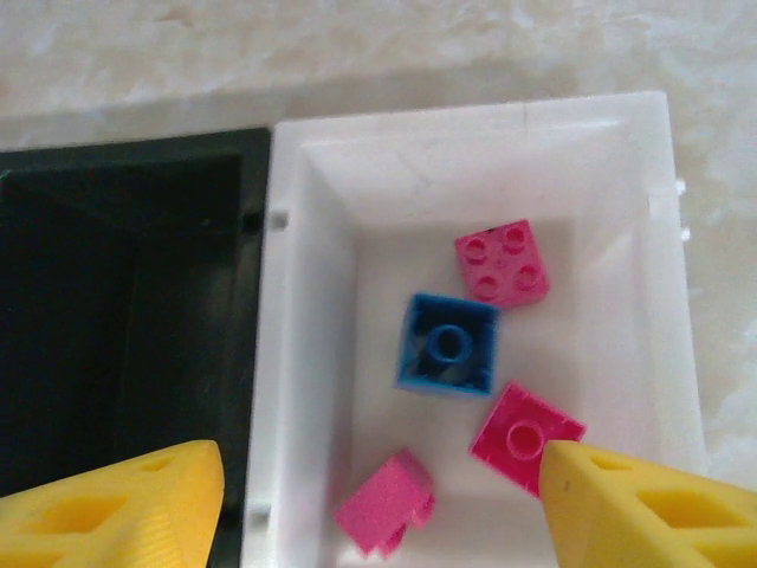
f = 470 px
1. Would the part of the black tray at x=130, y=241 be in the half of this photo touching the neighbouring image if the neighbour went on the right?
no
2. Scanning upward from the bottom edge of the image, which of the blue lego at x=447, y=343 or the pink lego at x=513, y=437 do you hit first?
the pink lego
